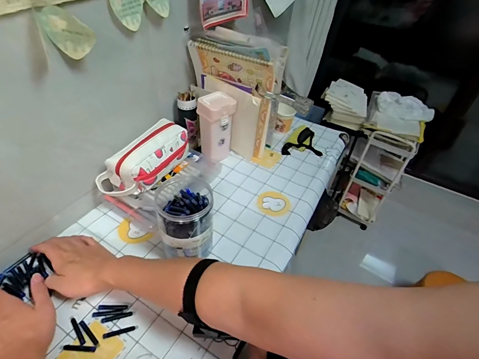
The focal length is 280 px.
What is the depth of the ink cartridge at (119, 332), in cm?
44.3
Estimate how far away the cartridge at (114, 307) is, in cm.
46.8
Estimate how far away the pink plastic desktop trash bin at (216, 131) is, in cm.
71.9
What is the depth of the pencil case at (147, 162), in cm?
60.4
